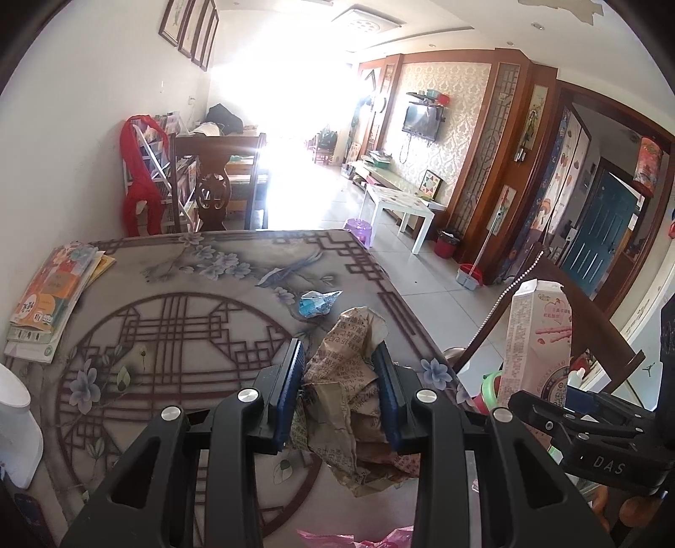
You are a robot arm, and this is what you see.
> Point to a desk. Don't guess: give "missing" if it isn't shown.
x=177, y=337
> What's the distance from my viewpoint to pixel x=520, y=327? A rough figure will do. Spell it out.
fifteen centimetres
